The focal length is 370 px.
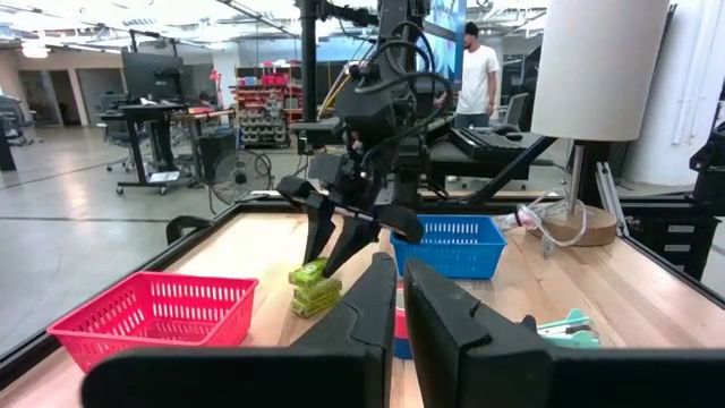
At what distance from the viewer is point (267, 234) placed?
0.684m

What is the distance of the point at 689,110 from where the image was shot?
10.356 ft

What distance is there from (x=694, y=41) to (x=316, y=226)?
4.049m

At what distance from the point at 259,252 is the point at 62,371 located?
0.964 ft

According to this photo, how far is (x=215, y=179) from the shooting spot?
11.234 feet

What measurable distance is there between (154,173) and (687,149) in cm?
497.6

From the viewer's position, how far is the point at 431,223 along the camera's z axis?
61.9 cm

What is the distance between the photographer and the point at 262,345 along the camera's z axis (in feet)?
1.268

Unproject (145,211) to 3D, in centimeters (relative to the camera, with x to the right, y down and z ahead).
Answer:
(-179.6, 3.5, 296.8)

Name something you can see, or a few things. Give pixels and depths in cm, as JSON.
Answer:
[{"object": "stapler", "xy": [574, 322], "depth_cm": 38.2}]

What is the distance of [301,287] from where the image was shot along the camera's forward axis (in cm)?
43.1

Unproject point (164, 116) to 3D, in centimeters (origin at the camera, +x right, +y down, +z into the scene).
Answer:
(-192.8, -87.1, 349.1)

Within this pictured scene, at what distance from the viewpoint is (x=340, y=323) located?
0.066 metres

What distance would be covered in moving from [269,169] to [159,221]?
3.523 ft

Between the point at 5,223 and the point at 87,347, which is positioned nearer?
the point at 87,347

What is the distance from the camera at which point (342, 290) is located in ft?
1.585

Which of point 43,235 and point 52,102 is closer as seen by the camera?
point 43,235

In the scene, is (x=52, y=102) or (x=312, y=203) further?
(x=52, y=102)
